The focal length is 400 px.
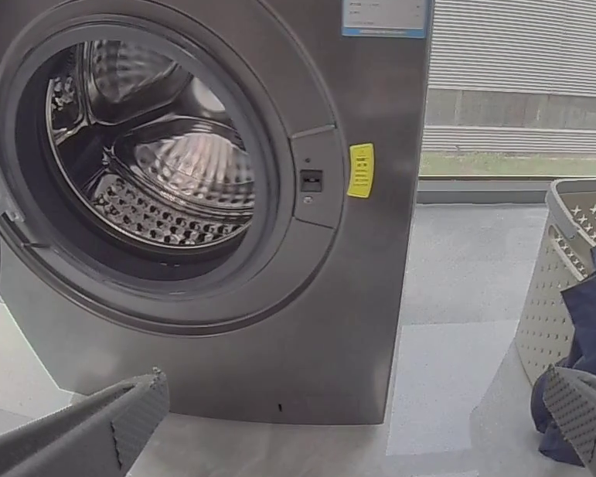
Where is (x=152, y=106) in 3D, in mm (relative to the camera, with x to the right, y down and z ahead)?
(-252, -219, 648)

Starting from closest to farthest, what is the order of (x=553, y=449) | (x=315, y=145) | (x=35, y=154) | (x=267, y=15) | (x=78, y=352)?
(x=267, y=15) < (x=315, y=145) < (x=35, y=154) < (x=553, y=449) < (x=78, y=352)

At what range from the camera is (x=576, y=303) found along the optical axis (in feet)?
1.31

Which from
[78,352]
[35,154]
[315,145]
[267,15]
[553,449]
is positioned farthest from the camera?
[78,352]

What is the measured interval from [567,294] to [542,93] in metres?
0.91

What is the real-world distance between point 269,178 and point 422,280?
2.149 ft

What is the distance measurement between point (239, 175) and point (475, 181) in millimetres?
820

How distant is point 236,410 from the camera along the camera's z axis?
63.7cm

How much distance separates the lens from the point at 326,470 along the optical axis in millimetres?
597

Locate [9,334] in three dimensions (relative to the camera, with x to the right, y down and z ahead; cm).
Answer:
(-65.4, 23.4, 82.0)

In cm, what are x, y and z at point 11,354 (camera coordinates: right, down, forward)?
(-61.8, 26.5, 77.8)

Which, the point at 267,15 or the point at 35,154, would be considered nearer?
the point at 267,15

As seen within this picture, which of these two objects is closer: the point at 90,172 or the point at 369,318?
the point at 369,318

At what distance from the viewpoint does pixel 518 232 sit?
1042mm

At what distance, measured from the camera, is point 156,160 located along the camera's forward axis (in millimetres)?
688

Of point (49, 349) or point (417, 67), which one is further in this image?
point (49, 349)

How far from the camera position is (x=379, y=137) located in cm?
33.7

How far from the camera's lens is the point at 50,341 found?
0.60 m

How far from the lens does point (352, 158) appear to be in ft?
1.15

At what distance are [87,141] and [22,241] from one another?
0.766 ft

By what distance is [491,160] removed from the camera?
1183 millimetres

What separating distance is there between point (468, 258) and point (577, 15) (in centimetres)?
79.0

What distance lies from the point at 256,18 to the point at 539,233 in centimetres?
103.5
